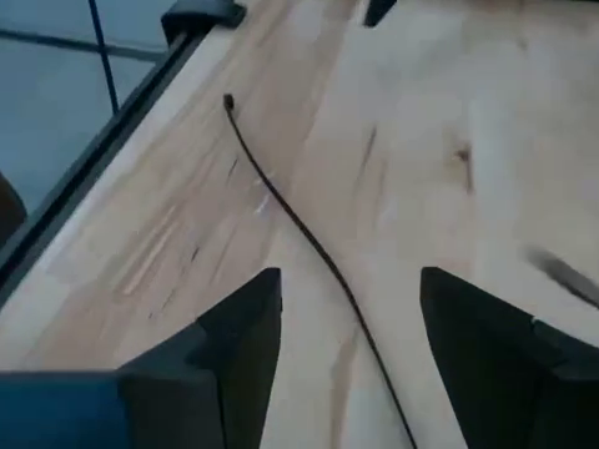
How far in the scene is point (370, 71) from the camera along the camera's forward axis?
25.9 centimetres

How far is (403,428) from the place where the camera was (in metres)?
0.131

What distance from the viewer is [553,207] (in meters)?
0.188

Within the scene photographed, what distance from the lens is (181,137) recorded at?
0.219 metres

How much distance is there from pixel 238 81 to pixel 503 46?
7.31 inches

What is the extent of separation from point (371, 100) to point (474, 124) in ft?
0.200

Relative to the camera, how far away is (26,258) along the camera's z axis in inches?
6.78

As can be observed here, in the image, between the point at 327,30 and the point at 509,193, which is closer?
the point at 509,193

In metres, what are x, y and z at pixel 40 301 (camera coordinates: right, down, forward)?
(-0.100, 0.030, 0.159)

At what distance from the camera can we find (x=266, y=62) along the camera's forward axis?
0.871 feet

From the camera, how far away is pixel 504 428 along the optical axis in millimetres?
68

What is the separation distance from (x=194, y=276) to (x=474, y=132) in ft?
0.547

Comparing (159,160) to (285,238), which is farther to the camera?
(159,160)

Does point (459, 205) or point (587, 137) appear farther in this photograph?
point (587, 137)

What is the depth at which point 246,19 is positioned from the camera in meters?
0.301

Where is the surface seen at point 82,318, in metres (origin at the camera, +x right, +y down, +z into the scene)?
(-0.081, 0.035, 0.155)

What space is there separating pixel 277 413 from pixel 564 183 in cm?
17.5

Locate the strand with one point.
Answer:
(298, 223)
